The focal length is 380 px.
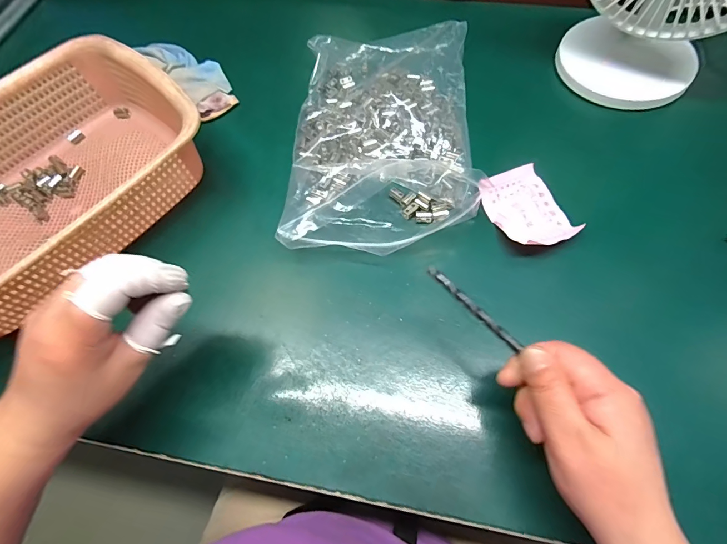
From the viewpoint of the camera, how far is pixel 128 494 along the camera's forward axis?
749mm

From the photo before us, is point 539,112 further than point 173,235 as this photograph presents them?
Yes

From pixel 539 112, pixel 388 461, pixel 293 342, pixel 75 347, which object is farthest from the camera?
pixel 539 112

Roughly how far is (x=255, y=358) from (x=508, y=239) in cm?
23.7

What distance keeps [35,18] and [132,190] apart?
46.2 cm

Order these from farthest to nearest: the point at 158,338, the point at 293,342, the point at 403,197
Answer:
the point at 403,197 → the point at 293,342 → the point at 158,338

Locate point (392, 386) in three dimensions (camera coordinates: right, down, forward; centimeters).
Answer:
(2.2, 9.0, 29.6)

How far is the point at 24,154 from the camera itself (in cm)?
41.1

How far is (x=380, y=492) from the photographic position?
0.267 m

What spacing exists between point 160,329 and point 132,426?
0.117m

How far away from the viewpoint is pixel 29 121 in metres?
0.400

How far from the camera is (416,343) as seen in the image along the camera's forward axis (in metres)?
0.310

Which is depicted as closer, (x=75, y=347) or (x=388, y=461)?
(x=75, y=347)

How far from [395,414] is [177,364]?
0.586ft

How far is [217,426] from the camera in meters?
0.291

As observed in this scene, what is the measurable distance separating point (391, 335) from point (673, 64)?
408 millimetres

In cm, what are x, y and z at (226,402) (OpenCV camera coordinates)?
(-10.7, 10.3, 29.7)

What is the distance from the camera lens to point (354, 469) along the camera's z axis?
0.273 m

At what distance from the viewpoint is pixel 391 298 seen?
0.328m

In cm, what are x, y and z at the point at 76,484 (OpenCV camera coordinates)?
(-53.4, 39.6, 70.6)

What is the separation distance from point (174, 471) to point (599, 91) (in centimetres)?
97.0

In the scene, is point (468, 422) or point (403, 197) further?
point (403, 197)

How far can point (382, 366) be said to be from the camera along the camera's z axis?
0.303 metres
